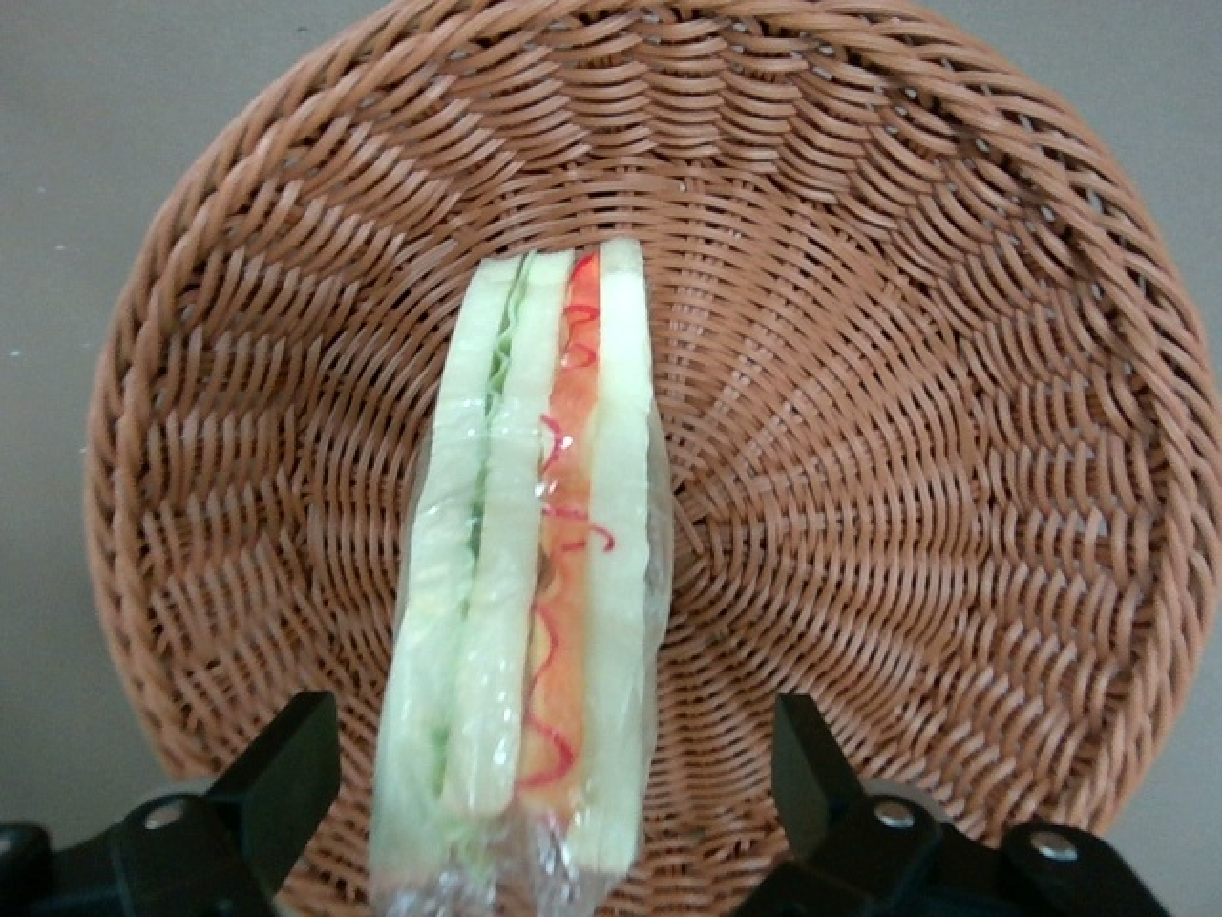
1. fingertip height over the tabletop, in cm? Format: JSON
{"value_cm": 8.8}
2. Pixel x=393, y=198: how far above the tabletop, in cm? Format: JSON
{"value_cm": 2.7}
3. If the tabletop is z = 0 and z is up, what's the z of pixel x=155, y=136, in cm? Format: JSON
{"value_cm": 0.0}
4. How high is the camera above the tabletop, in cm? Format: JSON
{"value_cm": 23.7}
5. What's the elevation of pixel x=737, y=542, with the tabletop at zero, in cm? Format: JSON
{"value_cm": 1.6}
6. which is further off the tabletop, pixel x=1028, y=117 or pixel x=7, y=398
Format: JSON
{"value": "pixel x=1028, y=117"}
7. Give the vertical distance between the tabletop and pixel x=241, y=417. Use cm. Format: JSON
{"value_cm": 2.9}
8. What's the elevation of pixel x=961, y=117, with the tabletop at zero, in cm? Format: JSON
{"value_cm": 5.6}
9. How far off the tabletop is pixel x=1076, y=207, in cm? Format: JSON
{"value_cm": 5.8}
